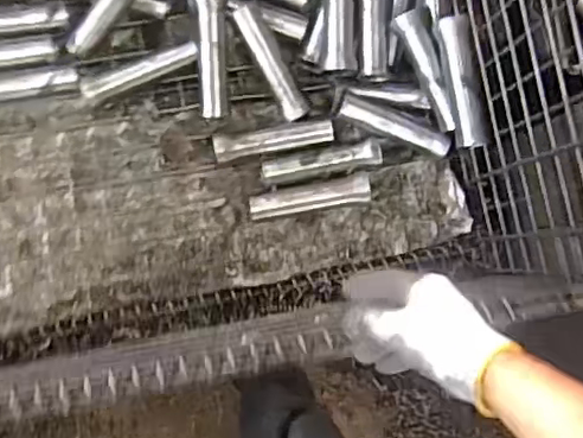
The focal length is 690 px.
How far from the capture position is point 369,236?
3.590ft

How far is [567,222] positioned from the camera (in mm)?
857

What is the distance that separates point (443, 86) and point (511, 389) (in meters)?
0.622

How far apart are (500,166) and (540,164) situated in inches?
4.19

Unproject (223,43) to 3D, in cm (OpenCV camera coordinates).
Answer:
(-10.3, -26.2, 104.3)

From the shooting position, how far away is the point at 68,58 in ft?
3.438

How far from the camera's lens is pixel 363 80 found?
1.053m

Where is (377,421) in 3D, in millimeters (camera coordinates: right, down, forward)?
(149, 353, 1202)

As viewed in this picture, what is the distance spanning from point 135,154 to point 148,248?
14.5 cm

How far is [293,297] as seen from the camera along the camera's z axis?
41.61 inches

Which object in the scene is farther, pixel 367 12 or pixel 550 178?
pixel 367 12

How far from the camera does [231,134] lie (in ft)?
3.441

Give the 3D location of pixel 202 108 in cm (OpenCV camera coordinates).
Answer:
(-13.8, -16.9, 106.7)

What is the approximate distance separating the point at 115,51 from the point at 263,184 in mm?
311

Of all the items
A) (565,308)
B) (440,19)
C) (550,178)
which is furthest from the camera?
(440,19)

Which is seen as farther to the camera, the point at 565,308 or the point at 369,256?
the point at 369,256

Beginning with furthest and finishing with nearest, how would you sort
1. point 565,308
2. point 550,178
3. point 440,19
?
point 440,19 → point 550,178 → point 565,308

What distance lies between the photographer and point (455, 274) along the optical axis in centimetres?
108.8

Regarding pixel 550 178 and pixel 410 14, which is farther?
pixel 410 14

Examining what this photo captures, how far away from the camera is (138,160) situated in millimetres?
1063

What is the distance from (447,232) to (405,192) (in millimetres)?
91

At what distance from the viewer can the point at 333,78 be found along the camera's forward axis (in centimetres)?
110.2

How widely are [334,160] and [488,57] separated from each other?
25.8cm
